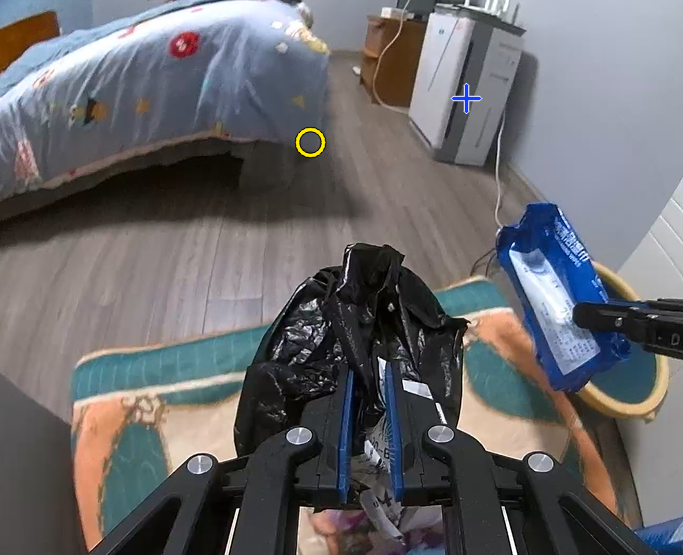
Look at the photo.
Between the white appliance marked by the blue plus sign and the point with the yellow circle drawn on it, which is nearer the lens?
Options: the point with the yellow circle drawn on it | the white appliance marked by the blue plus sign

the point with the yellow circle drawn on it

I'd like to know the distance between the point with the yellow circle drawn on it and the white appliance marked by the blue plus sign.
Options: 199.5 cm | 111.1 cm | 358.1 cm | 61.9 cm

61.9 cm

